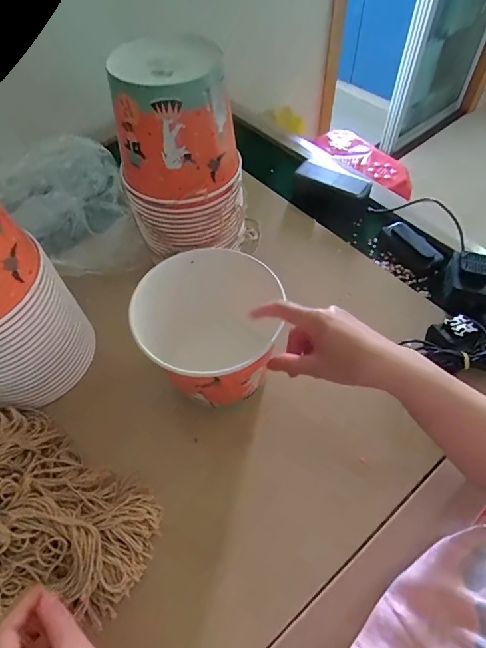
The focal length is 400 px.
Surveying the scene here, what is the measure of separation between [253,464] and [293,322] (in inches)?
7.79

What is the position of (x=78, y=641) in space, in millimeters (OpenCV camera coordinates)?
(-122, 236, 298)

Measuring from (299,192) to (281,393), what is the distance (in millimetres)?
422

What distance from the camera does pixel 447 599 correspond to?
0.313 metres

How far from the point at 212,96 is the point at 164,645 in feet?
1.922

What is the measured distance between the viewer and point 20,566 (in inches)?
14.67

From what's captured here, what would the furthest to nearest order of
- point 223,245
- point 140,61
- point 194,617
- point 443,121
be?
point 443,121
point 223,245
point 140,61
point 194,617

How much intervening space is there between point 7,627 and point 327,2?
5.254 ft

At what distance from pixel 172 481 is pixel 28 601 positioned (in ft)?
0.579

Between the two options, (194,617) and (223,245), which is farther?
(223,245)

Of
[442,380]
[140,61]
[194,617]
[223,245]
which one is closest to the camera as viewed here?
[442,380]

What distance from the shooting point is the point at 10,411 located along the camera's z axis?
1.491ft

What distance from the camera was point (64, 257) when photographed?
23.55 inches

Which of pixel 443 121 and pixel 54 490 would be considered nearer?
pixel 54 490

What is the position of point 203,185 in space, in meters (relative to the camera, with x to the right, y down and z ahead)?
(-0.051, -0.177, 0.512)

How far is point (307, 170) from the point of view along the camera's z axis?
2.331ft

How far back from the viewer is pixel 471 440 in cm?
35.9

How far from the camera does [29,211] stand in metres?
0.648

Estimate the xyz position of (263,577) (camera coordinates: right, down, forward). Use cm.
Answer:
(2.2, 27.7, 43.9)

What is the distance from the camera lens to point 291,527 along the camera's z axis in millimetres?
455

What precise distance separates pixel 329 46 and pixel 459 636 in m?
1.573

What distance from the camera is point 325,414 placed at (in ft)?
1.522
